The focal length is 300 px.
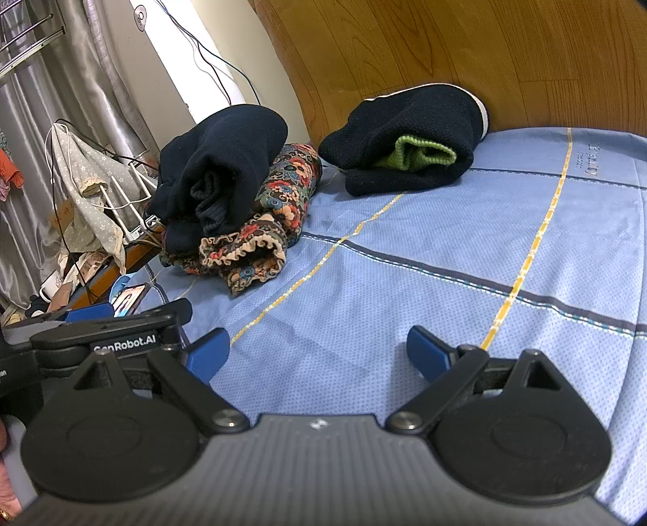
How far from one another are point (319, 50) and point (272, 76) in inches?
6.89

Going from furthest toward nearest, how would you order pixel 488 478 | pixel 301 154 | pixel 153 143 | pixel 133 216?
pixel 153 143, pixel 133 216, pixel 301 154, pixel 488 478

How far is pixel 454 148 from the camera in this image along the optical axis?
0.261 metres

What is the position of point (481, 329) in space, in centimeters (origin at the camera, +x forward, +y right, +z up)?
(14.7, 8.4, -3.4)

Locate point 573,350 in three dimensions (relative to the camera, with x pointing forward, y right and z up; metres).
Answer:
(0.107, 0.122, -0.042)

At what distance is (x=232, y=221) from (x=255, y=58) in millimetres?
516

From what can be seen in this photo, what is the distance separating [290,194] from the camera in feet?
1.012

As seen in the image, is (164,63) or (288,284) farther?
(164,63)

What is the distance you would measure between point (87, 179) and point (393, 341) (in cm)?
79.8

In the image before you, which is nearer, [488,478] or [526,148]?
[488,478]

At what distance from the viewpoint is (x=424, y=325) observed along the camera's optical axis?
165 millimetres

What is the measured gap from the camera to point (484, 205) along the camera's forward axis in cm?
23.9

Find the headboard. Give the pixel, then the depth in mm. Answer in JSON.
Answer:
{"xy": [431, 47], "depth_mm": 303}

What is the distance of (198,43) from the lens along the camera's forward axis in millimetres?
550

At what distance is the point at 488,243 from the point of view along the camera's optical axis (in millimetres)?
202

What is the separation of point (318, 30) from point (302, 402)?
53.0cm

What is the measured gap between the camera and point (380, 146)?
11.75 inches

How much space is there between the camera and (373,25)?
32.8 cm
